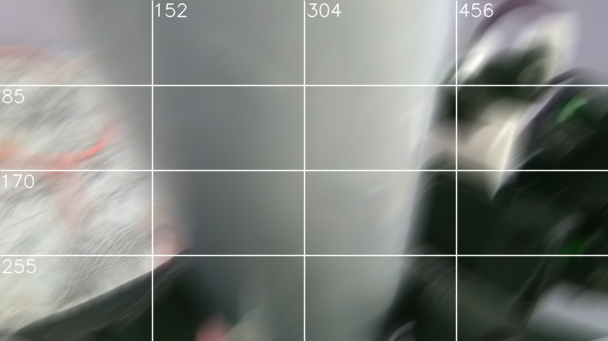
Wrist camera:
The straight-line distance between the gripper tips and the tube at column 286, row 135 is 0.089 m.
